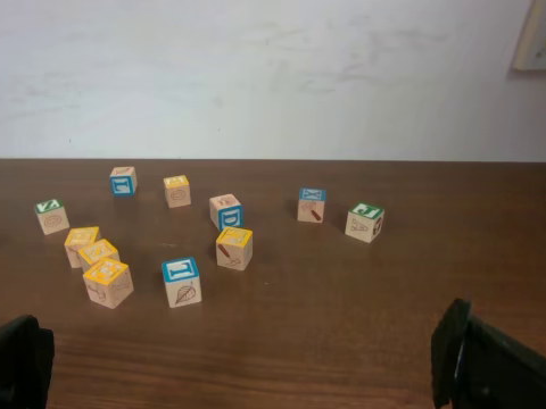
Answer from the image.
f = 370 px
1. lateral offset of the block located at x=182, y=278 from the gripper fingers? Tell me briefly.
37 millimetres left to line up with the block located at x=182, y=278.
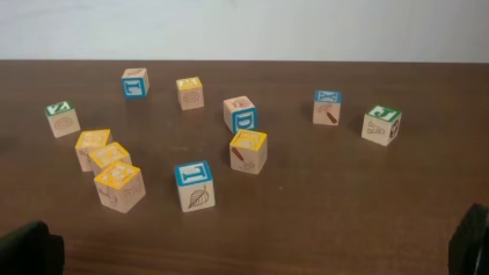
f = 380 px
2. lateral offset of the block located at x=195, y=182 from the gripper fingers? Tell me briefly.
37 millimetres left to line up with the block located at x=195, y=182.
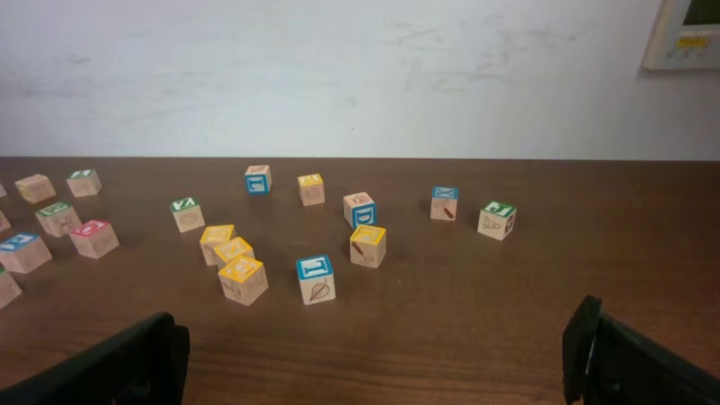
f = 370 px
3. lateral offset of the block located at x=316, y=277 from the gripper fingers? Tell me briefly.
37 millimetres left to line up with the block located at x=316, y=277.
